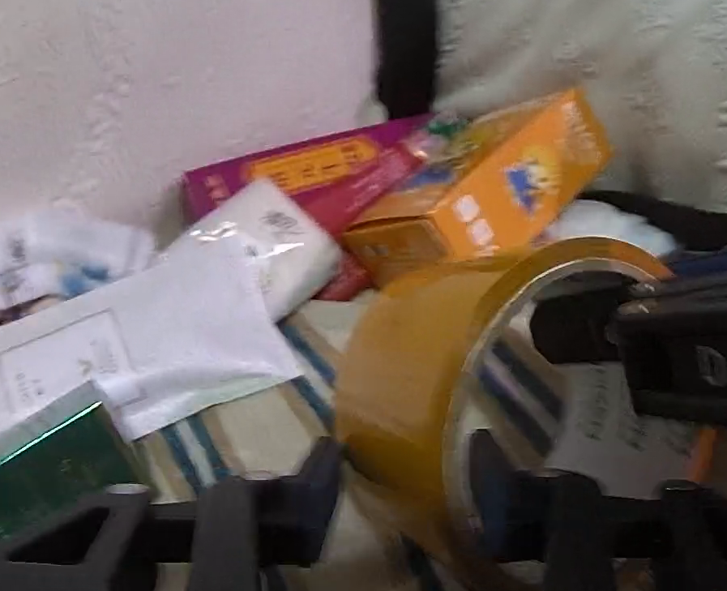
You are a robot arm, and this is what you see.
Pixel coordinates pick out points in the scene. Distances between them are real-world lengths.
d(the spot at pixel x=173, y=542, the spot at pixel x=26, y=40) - 28.4 cm.
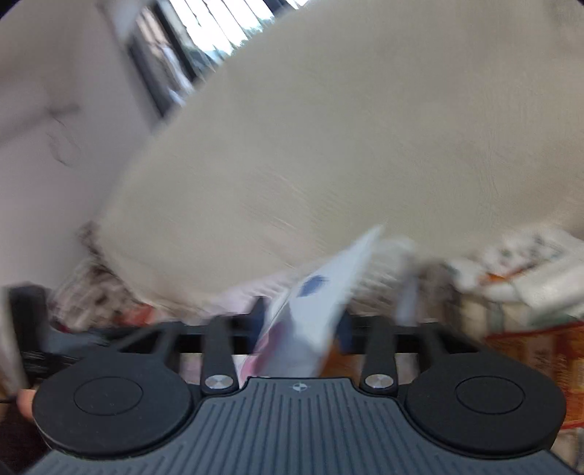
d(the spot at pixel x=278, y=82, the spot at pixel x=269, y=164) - 11.9 cm.
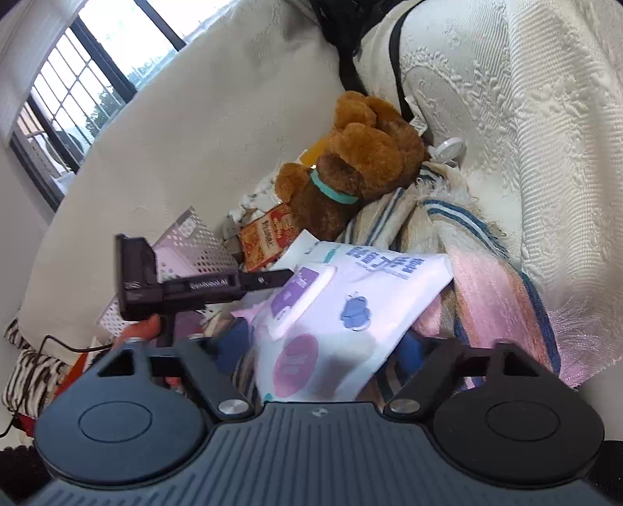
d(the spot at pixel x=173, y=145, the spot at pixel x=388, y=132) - 52.1 cm.
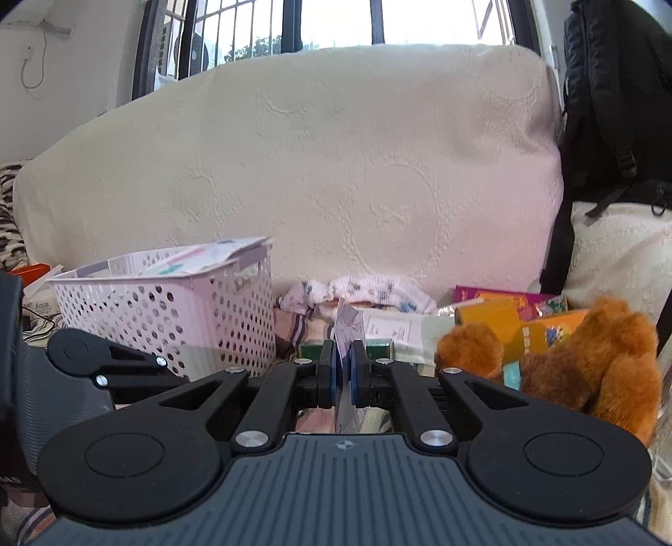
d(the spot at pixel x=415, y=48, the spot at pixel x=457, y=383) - 53.2 cm.
